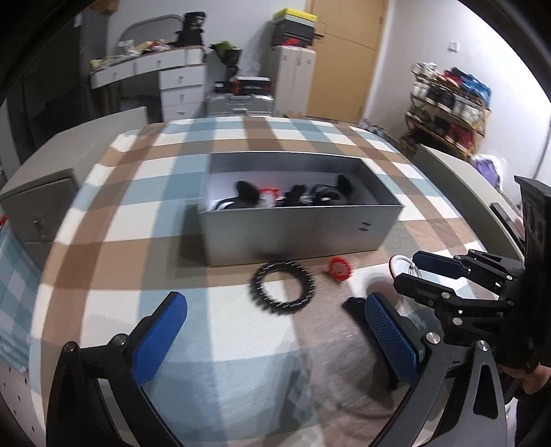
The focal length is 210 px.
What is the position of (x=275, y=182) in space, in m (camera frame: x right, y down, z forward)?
(-0.001, -0.061, 0.241)

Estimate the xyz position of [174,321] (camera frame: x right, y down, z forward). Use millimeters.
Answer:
(-50, 42, 90)

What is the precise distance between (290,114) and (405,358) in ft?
5.648

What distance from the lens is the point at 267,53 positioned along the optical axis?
1386mm

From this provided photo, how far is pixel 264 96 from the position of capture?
3.942 feet

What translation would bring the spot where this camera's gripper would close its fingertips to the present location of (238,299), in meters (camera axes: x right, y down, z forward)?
(-0.030, 0.017, 0.034)

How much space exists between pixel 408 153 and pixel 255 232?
1792mm

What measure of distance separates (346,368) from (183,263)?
0.165 meters

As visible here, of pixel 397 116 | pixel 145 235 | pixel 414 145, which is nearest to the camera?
pixel 145 235

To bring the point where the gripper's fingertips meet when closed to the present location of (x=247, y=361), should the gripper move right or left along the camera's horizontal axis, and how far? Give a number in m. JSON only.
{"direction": "left", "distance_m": 0.020}

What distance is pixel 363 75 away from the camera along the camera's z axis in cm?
168.7

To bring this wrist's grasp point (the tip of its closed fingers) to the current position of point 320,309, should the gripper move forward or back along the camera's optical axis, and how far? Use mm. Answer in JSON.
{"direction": "forward", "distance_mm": 36}

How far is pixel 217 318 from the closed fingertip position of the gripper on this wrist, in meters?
0.058

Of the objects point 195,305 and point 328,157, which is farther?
point 328,157

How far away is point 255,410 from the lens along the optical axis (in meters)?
0.106

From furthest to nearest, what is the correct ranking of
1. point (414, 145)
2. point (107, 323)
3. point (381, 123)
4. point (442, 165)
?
point (381, 123), point (414, 145), point (442, 165), point (107, 323)

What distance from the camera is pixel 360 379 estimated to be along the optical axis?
0.126 m

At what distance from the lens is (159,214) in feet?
0.720

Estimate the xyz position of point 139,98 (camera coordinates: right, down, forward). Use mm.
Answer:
(-1182, -1186, 1266)

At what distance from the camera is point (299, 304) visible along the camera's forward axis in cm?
16.1

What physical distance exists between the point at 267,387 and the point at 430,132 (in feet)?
5.662

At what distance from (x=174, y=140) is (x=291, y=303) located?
1.261 feet

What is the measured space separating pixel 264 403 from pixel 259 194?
0.576 ft

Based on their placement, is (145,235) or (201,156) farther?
(201,156)

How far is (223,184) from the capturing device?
22.8 centimetres

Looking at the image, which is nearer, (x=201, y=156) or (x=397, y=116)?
(x=201, y=156)

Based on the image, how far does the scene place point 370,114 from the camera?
2036 millimetres
